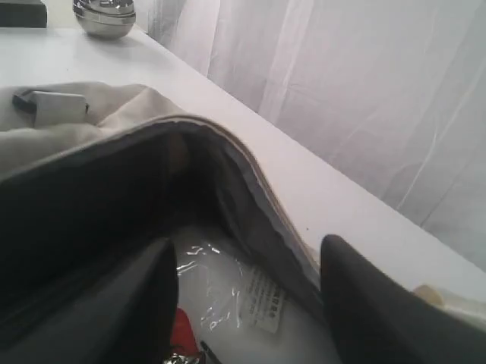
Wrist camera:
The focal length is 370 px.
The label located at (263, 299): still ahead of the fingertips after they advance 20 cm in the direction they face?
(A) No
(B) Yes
(A) No
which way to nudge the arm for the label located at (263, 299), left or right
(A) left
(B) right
(B) right
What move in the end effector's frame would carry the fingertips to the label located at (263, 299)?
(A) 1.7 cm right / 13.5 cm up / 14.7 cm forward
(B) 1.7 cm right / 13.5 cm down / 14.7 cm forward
(B) 1.7 cm right / 13.5 cm down / 14.7 cm forward
